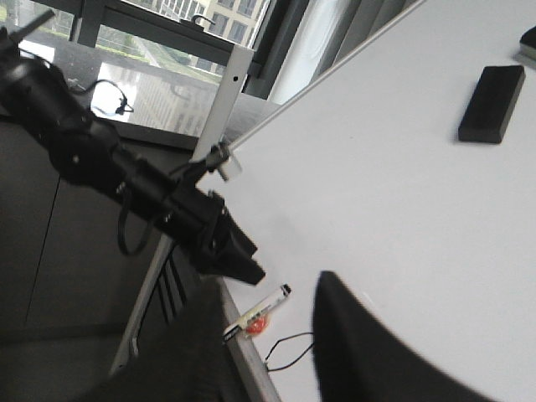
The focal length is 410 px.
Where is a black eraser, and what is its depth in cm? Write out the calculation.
Pixel: (492, 102)
Opposite edges: (477, 142), (506, 65)
Span in the image = √((506 - 477)² + (142 - 65)²) = 82 px
Actual span ≈ 11.2 cm
Depth = focal length · actual span / span in the image = 410 · 11.2 / 82 = 56.0 cm
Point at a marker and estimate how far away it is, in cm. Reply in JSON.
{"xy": [260, 309], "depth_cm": 52.9}
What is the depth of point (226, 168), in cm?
42.6
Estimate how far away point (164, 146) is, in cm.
107.1
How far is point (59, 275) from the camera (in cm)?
119.2
